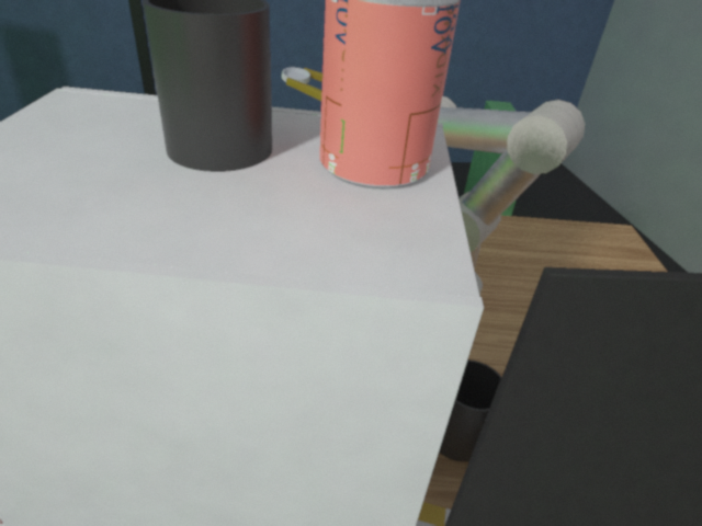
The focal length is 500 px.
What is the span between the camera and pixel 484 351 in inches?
33.85

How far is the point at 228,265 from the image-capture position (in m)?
0.242

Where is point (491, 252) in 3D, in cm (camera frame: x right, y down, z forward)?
(31.0, -2.3, 110.3)

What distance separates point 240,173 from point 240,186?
0.017 m

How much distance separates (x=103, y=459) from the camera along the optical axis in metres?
0.329

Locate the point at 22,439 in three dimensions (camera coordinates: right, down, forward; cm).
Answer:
(-21.0, 11.3, 32.1)

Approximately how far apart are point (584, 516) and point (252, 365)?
1.191 ft

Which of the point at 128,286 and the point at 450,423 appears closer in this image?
the point at 128,286

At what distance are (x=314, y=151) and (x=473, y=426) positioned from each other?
445mm

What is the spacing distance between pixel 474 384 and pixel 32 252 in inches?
23.59

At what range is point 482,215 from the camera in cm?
82.7

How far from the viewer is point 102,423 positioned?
1.000 feet

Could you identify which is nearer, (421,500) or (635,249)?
(421,500)

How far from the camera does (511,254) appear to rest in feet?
3.614

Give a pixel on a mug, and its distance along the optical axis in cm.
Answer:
(213,80), 28.4 cm

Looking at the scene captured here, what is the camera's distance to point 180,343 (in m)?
0.258

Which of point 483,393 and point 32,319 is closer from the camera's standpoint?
point 32,319

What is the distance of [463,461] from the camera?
68.8 centimetres
